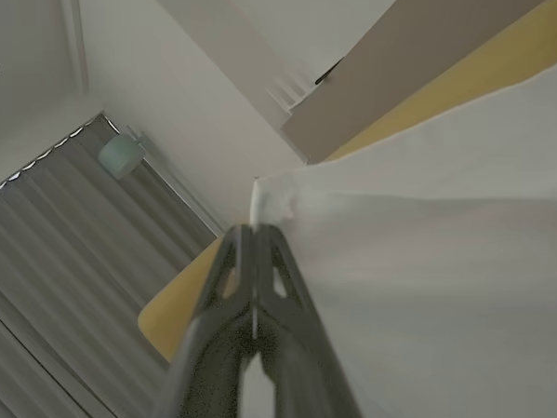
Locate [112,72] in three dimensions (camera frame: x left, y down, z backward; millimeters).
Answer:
(1041, -861, -2783)

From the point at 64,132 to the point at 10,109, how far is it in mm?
437

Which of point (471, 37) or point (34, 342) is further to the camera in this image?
point (34, 342)

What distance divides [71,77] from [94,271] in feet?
4.780

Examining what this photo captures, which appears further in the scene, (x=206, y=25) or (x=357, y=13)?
(x=206, y=25)

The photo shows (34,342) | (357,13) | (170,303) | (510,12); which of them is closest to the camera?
(510,12)

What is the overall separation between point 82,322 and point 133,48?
196.1 centimetres

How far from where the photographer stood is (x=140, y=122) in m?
3.067

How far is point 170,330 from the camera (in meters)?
2.549

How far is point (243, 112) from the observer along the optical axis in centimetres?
200.2

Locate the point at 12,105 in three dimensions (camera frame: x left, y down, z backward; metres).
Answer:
(1.839, -0.716, -3.007)

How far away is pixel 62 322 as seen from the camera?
10.266 feet

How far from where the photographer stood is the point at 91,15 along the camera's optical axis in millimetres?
2438

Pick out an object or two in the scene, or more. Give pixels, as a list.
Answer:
- white sleeve [491, 266]

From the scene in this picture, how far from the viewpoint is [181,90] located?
229.1 cm

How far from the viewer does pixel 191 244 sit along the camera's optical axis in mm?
3562

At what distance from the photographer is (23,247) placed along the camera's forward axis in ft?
10.332

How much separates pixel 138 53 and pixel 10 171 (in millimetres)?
1593
